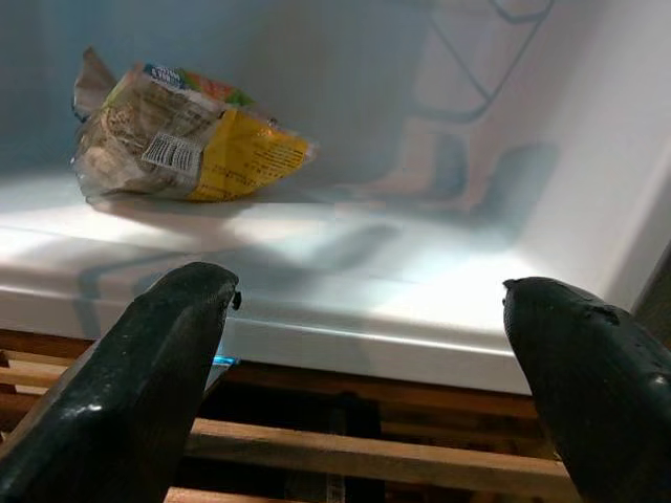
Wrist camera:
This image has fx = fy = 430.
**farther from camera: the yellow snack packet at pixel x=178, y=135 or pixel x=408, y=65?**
Pixel x=408, y=65 is more distant.

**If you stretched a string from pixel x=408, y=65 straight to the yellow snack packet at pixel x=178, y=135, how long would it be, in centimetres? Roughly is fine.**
Looks like 19 centimetres.

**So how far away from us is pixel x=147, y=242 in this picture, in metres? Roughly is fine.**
Depth: 0.21 metres.

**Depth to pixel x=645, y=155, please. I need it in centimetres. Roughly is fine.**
I'd estimate 15 centimetres.

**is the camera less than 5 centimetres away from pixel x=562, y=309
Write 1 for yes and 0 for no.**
0

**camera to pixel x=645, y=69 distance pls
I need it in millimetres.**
It's 154 millimetres away.

